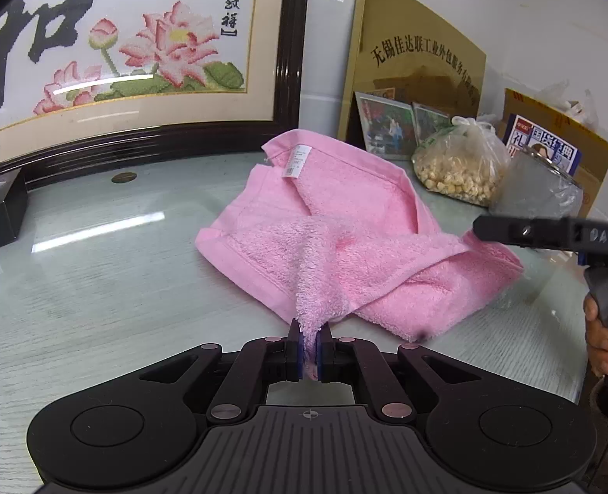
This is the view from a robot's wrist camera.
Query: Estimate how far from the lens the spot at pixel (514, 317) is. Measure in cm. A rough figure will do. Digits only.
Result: 23
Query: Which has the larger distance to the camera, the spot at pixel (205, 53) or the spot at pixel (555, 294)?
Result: spot at pixel (205, 53)
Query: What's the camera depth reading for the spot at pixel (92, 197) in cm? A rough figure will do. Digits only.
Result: 27
